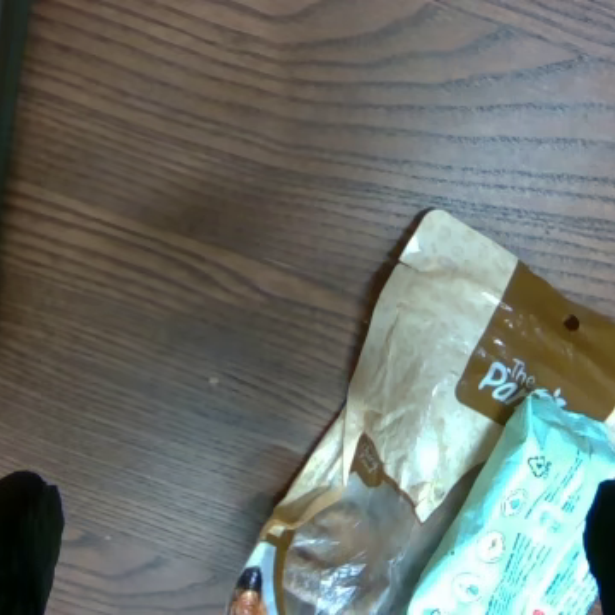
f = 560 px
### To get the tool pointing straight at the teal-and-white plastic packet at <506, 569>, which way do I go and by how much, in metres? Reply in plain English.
Slide 0.075 m right and 0.113 m down.

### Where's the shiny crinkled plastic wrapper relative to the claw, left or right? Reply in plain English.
Right for the shiny crinkled plastic wrapper.

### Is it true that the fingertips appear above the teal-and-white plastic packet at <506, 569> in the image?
Yes.

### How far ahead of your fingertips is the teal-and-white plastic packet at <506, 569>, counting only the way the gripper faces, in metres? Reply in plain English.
Around 0.077 m to go.

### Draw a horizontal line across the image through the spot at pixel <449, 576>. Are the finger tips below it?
No.

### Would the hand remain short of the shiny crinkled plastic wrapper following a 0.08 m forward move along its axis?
yes

